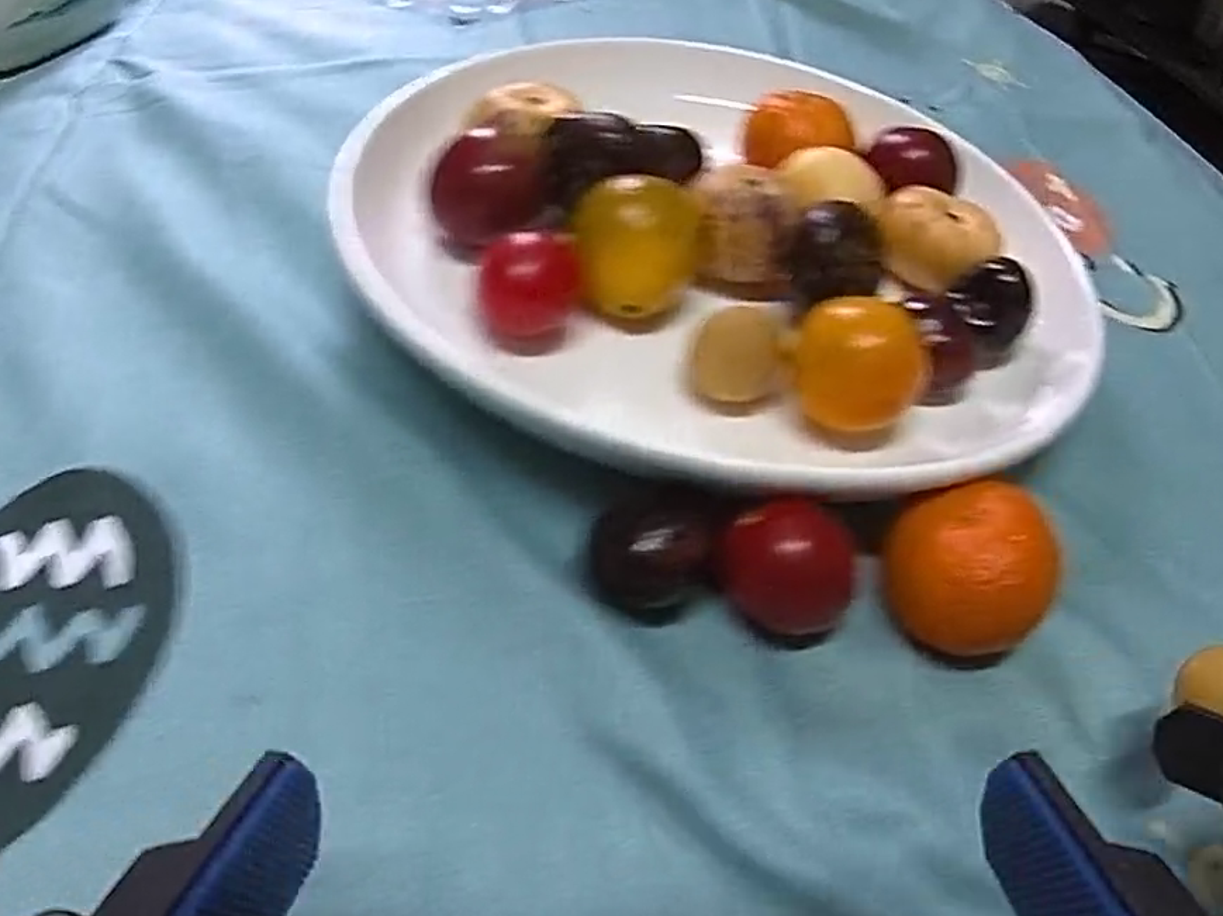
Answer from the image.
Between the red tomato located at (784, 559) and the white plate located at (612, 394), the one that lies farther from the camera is the white plate.
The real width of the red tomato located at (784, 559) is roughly 3.0 centimeters.
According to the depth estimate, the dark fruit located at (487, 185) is 24.5 centimeters from the camera.
